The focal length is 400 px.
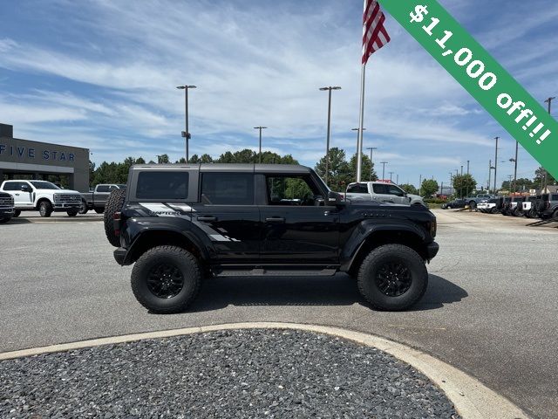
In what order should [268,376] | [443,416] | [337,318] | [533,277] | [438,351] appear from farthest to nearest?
[533,277] > [337,318] > [438,351] > [268,376] > [443,416]

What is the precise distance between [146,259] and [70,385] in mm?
2008

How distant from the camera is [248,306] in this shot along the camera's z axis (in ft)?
16.9

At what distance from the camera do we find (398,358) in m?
3.42

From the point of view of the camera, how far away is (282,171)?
532 centimetres

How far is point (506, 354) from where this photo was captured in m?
3.70

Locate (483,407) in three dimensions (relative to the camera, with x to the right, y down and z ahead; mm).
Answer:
(1414, 1366, 2750)

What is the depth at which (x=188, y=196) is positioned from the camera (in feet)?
16.7

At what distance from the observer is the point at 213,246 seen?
500 cm

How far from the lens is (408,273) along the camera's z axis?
500cm

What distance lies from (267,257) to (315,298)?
1.04m

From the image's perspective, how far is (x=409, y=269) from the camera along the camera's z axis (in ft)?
16.3

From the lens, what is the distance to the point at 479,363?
138 inches

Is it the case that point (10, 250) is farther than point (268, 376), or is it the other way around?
point (10, 250)

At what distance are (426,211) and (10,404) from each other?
15.5 feet

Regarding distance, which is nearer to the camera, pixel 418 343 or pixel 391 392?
pixel 391 392

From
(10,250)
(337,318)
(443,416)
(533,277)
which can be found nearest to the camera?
(443,416)

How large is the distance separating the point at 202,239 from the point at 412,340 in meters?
2.67

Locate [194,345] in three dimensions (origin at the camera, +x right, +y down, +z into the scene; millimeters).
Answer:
(-779, 1255, 3680)

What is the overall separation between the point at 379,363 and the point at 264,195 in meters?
2.57

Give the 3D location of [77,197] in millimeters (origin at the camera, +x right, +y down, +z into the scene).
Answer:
(-10352, -604, 20391)

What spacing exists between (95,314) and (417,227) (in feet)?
13.5

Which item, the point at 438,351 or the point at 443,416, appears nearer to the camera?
the point at 443,416
